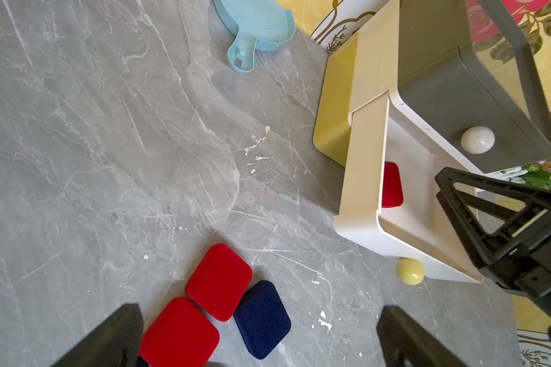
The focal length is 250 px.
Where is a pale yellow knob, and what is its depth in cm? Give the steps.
Position in the image: (410, 271)
Opposite edges: (397, 271), (424, 271)
Size in pixels = 424 - 397 = 27 px
True size ≈ 2.8 cm
Depth = focal length * true size / size in pixels = 250 * 2.8 / 27 = 25.9 cm
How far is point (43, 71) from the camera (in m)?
0.246
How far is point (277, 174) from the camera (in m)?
0.356
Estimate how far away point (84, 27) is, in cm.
27.5
